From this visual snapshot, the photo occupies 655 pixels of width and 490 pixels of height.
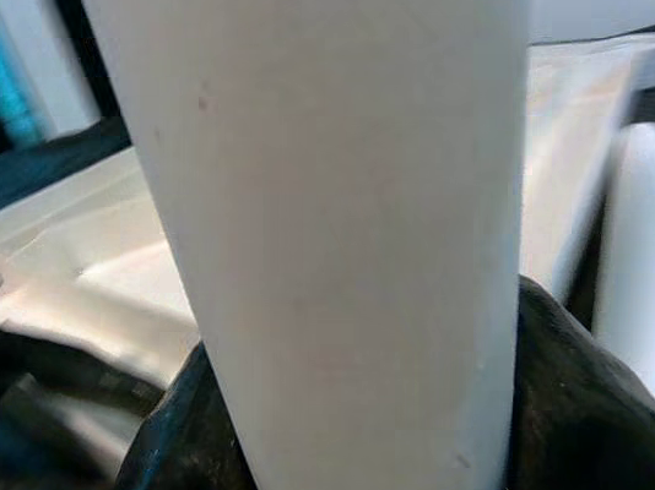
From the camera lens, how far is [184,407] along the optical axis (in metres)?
0.059

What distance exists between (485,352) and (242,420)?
0.030 metres

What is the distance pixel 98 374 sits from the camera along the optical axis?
18.2 cm

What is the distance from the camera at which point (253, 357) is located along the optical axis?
0.180ft

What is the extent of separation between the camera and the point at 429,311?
0.174ft

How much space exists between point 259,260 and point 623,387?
0.147 ft

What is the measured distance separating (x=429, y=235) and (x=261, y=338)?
0.021 meters

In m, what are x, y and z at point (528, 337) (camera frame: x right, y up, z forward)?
(0.026, -0.012, 0.065)

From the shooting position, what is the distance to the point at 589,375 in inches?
2.32

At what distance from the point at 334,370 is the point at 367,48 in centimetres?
3.3

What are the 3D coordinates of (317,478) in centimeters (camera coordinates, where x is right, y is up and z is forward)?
(-0.1, -2.8, 5.8)

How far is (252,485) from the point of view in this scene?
0.203 feet

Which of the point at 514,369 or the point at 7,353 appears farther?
the point at 7,353

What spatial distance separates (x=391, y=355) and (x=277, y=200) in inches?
0.80

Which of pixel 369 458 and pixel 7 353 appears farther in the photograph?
pixel 7 353

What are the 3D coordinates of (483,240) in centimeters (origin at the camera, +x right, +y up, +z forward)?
(1.7, 0.0, 5.4)

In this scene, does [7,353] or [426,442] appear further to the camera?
[7,353]

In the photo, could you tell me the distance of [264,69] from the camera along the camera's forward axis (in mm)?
49

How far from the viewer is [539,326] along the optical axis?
0.214ft

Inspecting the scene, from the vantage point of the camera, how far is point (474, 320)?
56 mm
